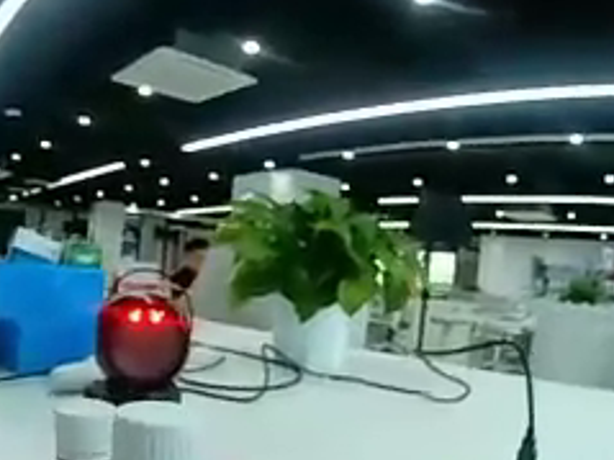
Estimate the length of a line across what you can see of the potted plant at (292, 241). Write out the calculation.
True size ≈ 27.1 cm
Opposite edges: (251, 198), (359, 311)
Size in the image = √((359 − 251)² + (311 − 198)²) = 156 px
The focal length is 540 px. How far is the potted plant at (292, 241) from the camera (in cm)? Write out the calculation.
Depth = focal length × true size ÷ size in the image = 540 × 27.1 ÷ 156 = 93.8 cm
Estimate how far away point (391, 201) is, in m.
5.454
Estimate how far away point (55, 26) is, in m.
3.331
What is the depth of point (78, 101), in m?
4.560
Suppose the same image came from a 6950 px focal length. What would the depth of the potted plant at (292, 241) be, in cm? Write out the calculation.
Depth = focal length × true size ÷ size in the image = 6950 × 27.1 ÷ 156 = 1207.3 cm
